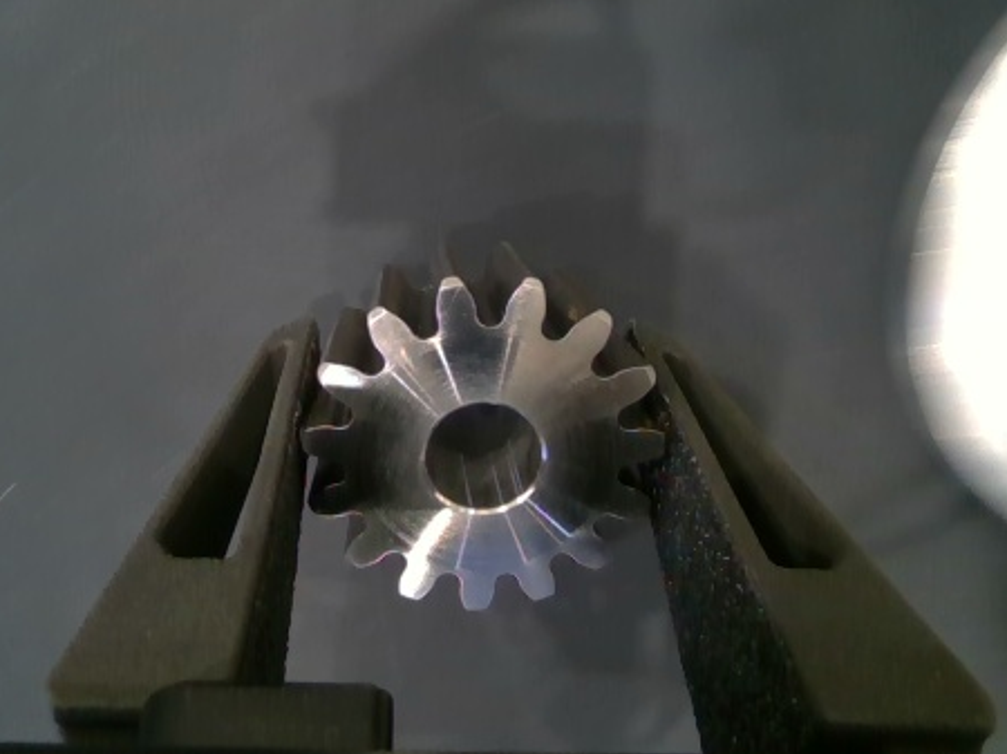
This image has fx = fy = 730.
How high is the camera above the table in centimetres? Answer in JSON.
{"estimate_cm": 14.8}
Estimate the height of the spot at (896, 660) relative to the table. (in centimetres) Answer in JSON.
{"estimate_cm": 8.9}
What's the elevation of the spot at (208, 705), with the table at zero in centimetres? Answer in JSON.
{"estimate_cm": 10.0}
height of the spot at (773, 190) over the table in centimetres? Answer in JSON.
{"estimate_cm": 0.0}
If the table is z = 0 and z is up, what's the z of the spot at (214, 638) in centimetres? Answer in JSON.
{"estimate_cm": 9.2}
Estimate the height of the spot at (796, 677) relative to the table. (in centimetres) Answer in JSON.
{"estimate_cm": 9.1}
